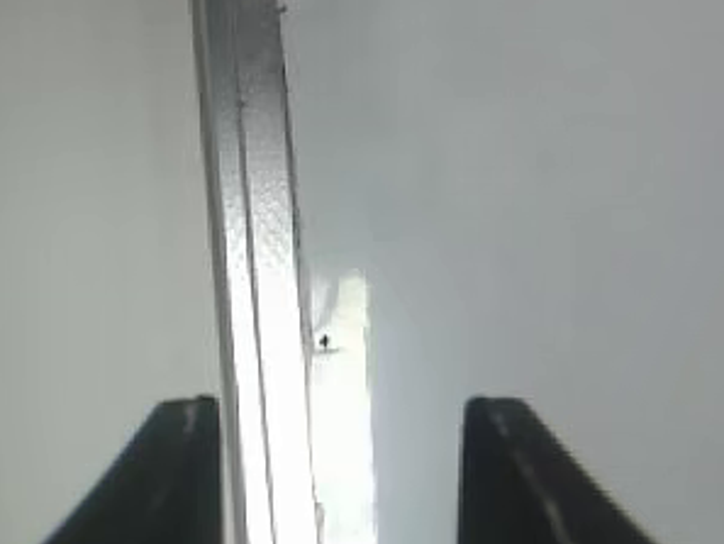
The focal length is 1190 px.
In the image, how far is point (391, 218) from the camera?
0.890 feet

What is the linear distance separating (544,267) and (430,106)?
4.5cm

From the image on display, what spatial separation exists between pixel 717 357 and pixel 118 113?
0.491 ft

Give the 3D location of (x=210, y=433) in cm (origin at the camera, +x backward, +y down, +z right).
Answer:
(-10.8, 1.4, -1.4)

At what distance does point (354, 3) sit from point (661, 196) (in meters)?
0.083

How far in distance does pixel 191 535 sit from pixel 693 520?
216 millimetres

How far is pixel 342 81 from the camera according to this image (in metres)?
0.266

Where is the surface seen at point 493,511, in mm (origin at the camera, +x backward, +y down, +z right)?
(-103, 20, 11)

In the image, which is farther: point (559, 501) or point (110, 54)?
point (110, 54)

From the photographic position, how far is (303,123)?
0.265 meters

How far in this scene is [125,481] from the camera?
99 millimetres

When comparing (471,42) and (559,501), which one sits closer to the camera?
(559,501)

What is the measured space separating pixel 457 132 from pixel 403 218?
0.075 ft

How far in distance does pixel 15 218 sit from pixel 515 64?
0.391 feet

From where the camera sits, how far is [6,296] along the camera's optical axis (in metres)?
0.273

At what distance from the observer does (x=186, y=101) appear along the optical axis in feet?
0.901

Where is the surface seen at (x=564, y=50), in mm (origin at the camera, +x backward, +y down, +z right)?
(-272, -51, 46)

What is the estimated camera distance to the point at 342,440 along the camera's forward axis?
0.279 m

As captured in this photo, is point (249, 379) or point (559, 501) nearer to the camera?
point (559, 501)

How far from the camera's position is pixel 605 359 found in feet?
0.924

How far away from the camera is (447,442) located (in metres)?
0.282
